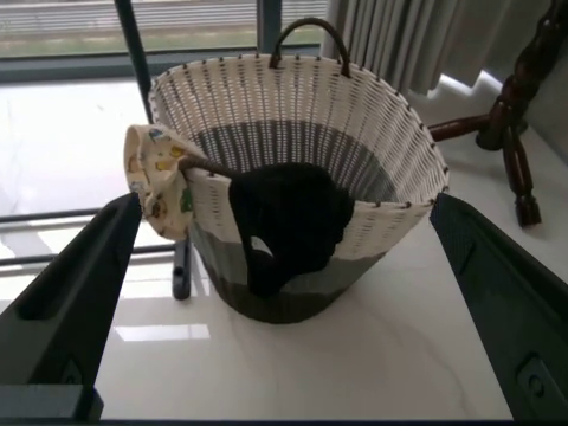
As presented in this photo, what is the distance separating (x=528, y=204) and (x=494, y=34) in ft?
1.90

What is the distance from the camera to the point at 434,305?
908 millimetres

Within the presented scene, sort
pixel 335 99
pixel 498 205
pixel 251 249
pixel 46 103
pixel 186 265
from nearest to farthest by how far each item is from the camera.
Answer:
pixel 251 249 < pixel 335 99 < pixel 186 265 < pixel 498 205 < pixel 46 103

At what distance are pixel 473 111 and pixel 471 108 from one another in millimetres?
18

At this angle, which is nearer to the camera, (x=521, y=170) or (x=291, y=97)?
(x=291, y=97)

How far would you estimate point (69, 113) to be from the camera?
129.6cm

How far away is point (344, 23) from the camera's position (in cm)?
119.2

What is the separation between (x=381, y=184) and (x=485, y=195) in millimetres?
538

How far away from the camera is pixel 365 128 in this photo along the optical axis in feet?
2.42

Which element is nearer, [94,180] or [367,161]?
[367,161]

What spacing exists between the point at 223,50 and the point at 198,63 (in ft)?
2.73

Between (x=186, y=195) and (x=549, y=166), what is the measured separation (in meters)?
1.16

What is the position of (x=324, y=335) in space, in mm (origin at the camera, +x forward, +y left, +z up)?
(848, -88, -269)

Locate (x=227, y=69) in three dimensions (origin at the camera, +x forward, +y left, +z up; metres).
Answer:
(0.724, 0.108, 0.275)

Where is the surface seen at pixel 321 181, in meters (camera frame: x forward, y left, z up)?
(0.481, -0.045, 0.039)

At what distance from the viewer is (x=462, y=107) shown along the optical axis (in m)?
1.36

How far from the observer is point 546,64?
0.93 m

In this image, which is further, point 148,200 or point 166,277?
point 166,277

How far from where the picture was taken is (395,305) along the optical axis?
2.963 feet

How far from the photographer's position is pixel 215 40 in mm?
1444

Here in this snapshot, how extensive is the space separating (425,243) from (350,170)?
346 millimetres

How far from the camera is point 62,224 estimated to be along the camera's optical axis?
3.262 feet

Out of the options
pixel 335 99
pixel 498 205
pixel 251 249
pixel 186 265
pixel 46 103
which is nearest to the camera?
pixel 251 249
